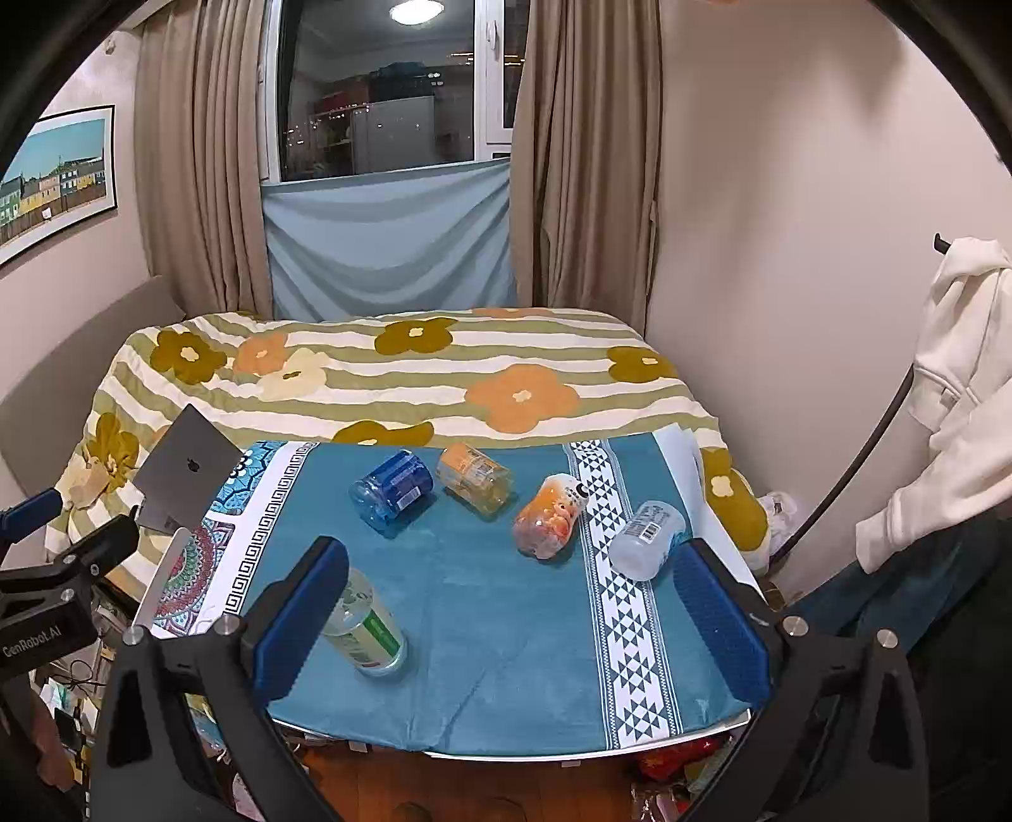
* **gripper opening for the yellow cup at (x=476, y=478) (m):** 0.059
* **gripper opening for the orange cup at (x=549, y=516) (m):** 0.056
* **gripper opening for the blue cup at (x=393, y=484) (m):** 0.058
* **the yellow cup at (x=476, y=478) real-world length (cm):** 9.9
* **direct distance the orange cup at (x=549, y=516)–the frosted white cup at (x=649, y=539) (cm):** 10.5
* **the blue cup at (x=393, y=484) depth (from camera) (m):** 0.422
